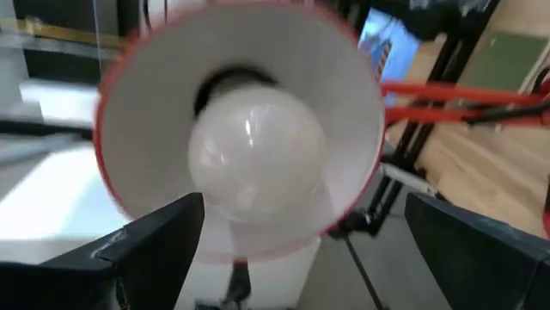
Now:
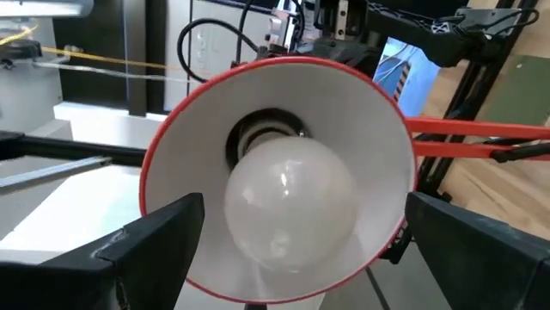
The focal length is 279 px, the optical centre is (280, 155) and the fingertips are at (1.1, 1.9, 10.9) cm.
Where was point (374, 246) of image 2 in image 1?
[343, 201]
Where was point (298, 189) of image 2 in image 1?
[263, 137]
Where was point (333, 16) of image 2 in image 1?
out of view
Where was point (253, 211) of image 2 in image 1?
[218, 163]
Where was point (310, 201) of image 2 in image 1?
[276, 150]
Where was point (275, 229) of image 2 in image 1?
[241, 180]
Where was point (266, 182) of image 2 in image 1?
[230, 132]
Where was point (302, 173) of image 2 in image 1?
[267, 121]
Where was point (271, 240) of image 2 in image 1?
[238, 192]
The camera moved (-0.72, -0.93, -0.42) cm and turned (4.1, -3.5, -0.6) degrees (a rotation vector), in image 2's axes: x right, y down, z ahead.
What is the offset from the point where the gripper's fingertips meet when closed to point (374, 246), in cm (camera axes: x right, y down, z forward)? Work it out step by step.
Same point in image 1: (343, 201)
Lens distortion: small, but the parallax is too slight for a reliable depth
Estimated depth: about 15.0 cm
Right of the camera = (x - centre x) * depth / focal length = (374 - 280) * 15.0 / 279 = 5.1 cm
Down from the camera = (y - centre y) * depth / focal length = (246 - 155) * 15.0 / 279 = 4.9 cm
From the fingertips = (right, down, depth) - fingertips = (5.1, 4.9, 15.0) - (1.1, 1.9, 10.9) = (4.0, 3.0, 4.1) cm
Between the fingers? no
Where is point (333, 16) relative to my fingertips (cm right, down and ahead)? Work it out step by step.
Same point in image 1: out of view, so can't triangulate
Estimated depth: about 28.0 cm
Right of the camera = (x - centre x) * depth / focal length = (333 - 280) * 28.0 / 279 = 5.3 cm
Down from the camera = (y - centre y) * depth / focal length = (16 - 155) * 28.0 / 279 = -13.9 cm
From the fingertips = (right, down, depth) - fingertips = (5.3, -13.9, 28.0) - (1.1, 1.9, 10.9) = (4.2, -15.8, 17.1) cm
Between the fingers? no
